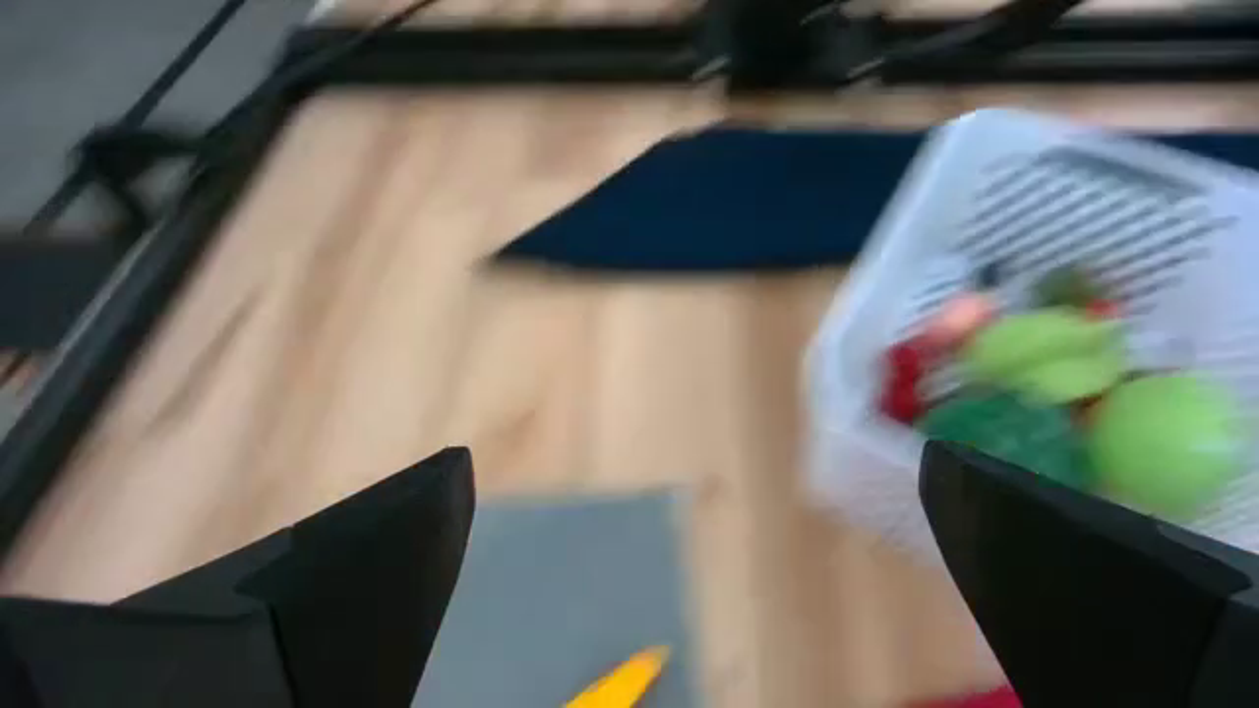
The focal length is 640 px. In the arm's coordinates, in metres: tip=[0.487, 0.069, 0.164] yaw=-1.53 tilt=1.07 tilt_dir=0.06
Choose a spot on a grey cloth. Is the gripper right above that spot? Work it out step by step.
Grey cloth: pixel (571, 592)
Where the gripper would land: (683, 704)
Offset right in the picture ≈ -0.042 m
Offset up in the picture ≈ 0.040 m
Picture right, in the arm's axes = (cos(yaw), sin(yaw)) = (cos(-1.53), sin(-1.53)) = (0.041, -0.999)
Picture up, in the arm's axes = (-sin(yaw), cos(yaw)) = (0.999, 0.041)
Move = offset right * picture right + offset up * picture up = -0.042 * (0.041, -0.999) + 0.040 * (0.999, 0.041) = (0.038, 0.044) m
Target = tip + move = (0.487, 0.069) + (0.038, 0.044) = (0.525, 0.113) m
Distance to move = sqrt(0.038^2 + 0.044^2) = 0.058 m
Lined up (within 0.02 m)? 0.058 >= 0.02, so no
